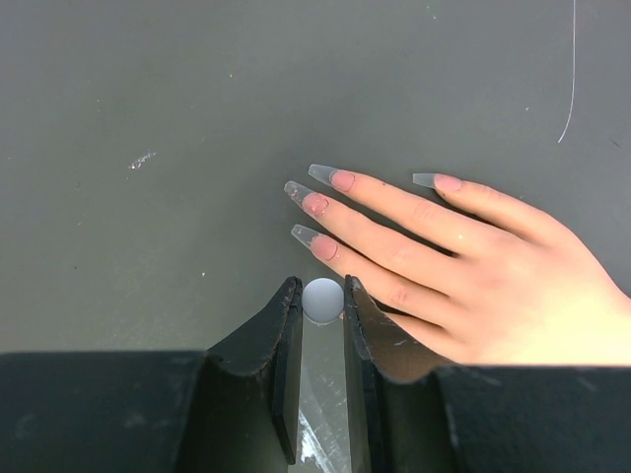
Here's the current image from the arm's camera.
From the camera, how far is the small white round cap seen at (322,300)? 0.131 metres
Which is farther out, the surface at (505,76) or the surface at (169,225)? the surface at (505,76)
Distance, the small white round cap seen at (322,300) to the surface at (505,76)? 0.171 metres
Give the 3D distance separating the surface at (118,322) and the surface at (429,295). 0.143 metres
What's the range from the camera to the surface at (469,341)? 0.179 metres
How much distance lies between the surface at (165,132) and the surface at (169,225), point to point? 0.043 metres
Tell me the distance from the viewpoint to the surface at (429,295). 0.180 metres
